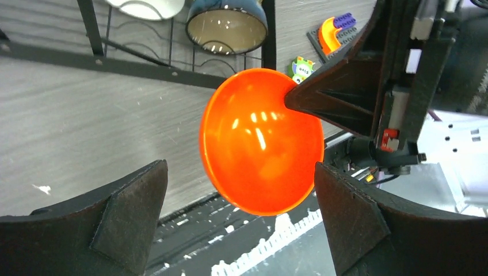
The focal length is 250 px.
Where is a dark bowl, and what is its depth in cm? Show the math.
Location: (226, 22)
Endpoints: (186, 27), (267, 27)
Span in pixels = 267 - 186 = 81 px
Real span ≈ 12.0 cm
Depth = focal length * real span / span in pixels = 250 * 12.0 / 81 = 37.0 cm
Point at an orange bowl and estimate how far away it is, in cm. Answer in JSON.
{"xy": [261, 139], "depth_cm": 22.2}
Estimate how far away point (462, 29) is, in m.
0.12
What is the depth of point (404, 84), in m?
0.14
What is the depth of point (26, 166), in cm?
31.9
